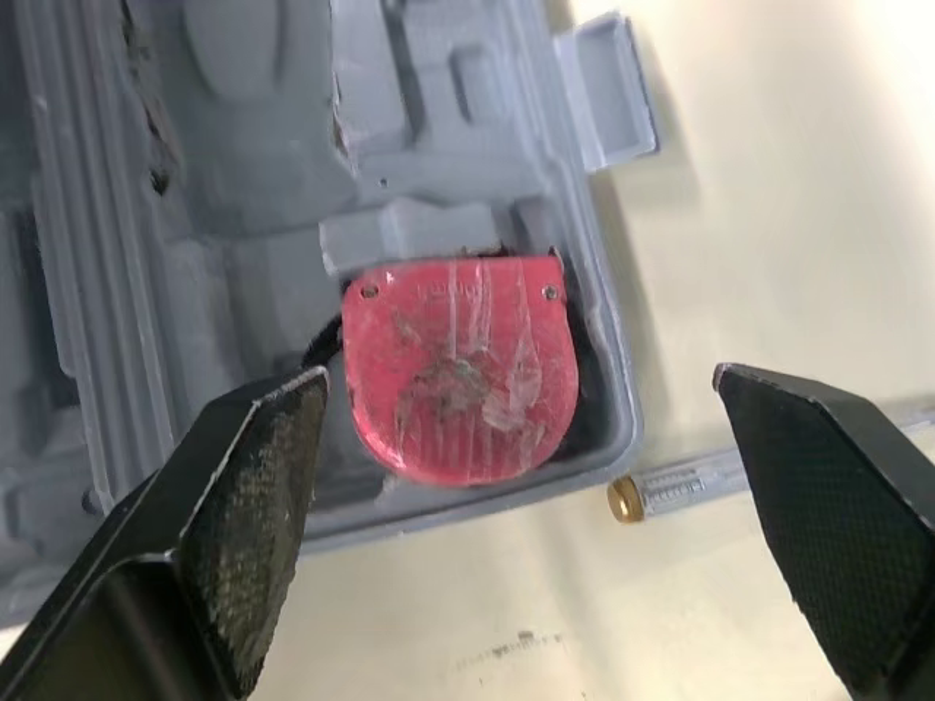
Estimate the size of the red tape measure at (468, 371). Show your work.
Real span ≈ 6.1 cm
Edge pixels: (346, 380), (577, 364)
Span in the image = √((577 - 346)² + (380 - 364)²) = 232 px
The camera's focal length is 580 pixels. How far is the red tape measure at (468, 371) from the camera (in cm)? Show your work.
Depth = focal length × real span / span in the image = 580 × 6.1 / 232 = 15.2 cm
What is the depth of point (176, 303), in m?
0.153
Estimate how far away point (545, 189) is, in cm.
17.0
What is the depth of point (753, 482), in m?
0.091
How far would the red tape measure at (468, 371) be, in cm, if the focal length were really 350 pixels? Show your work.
Depth = focal length × real span / span in the image = 350 × 6.1 / 232 = 9.2 cm
